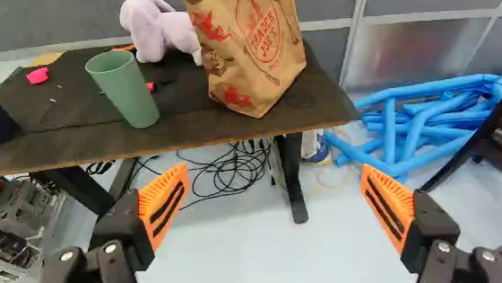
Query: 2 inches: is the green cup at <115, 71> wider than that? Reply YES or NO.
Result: YES
